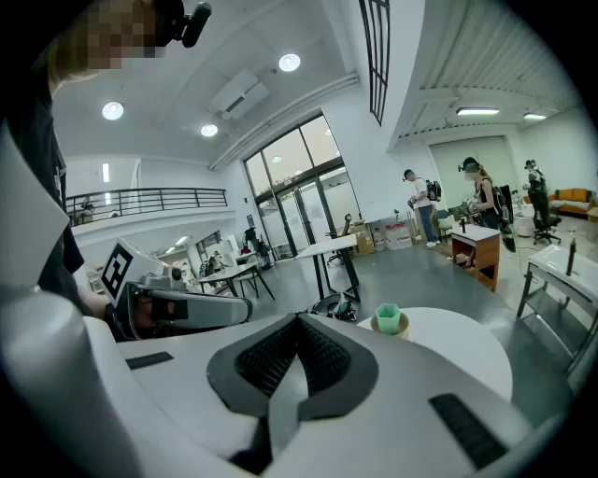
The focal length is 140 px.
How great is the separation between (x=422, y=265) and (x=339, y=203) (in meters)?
2.864

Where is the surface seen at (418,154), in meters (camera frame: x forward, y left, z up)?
(2.679, -3.121, 2.348)

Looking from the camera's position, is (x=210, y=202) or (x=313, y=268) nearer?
(x=313, y=268)

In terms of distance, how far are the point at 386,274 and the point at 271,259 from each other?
403.8cm

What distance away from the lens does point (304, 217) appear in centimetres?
463.5

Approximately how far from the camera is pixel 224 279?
182.5 cm

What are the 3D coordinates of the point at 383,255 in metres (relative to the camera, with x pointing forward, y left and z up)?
(2.770, -1.812, -0.249)

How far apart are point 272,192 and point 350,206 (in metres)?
2.722

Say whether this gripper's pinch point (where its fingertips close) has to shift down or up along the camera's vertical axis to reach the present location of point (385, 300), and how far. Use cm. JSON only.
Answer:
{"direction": "down", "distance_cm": 61.1}

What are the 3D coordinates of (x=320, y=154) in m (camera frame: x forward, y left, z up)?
(3.939, -0.677, 2.781)

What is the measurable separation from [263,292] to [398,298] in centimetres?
241.4

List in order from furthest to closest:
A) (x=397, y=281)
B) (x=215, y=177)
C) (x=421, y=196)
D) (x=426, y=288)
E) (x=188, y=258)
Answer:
(x=188, y=258), (x=215, y=177), (x=421, y=196), (x=397, y=281), (x=426, y=288)

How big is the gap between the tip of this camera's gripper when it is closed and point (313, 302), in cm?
200.6

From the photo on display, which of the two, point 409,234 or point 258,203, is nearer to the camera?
point 409,234

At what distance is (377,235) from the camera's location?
10.452 ft

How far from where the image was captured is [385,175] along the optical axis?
319.1 centimetres

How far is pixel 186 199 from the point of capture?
3.834 m

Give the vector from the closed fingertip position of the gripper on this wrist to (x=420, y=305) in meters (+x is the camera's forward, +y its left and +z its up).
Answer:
(1.007, -1.257, -0.584)

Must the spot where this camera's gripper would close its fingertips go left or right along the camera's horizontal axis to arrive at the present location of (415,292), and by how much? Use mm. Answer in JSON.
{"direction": "right", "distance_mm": 1368}

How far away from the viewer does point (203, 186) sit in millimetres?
4432

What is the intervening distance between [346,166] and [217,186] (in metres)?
4.801

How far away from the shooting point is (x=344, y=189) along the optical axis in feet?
12.921

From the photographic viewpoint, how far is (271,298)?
2475mm

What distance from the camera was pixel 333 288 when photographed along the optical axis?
7.176 feet

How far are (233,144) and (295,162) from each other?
2.516 metres

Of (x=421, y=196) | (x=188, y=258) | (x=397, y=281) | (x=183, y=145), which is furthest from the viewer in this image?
(x=188, y=258)

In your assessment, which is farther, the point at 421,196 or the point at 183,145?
the point at 183,145
